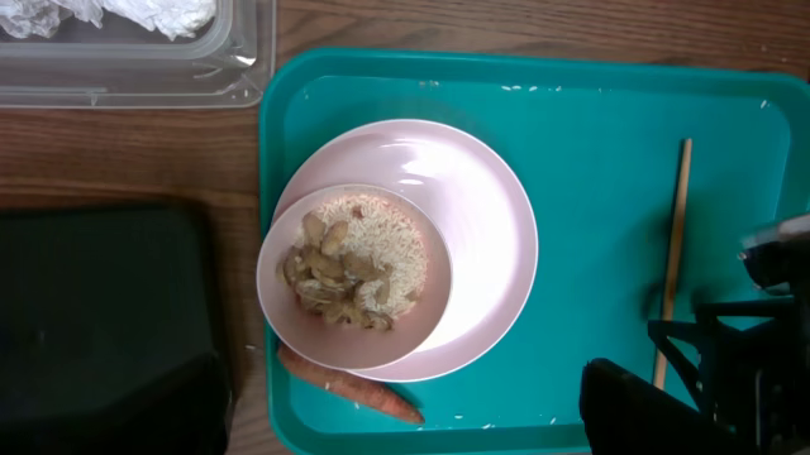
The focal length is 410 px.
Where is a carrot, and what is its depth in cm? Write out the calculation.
Location: (370, 392)
Edge pixels: (277, 356), (421, 413)
Size in the image = √((421 − 277)² + (413 − 356)²) = 155 px
Real size ≈ 11.8 cm
Depth = focal length × real size ÷ size in the image = 410 × 11.8 ÷ 155 = 31.2 cm
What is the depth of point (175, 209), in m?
0.279
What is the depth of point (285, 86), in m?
0.265
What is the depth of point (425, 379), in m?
0.324
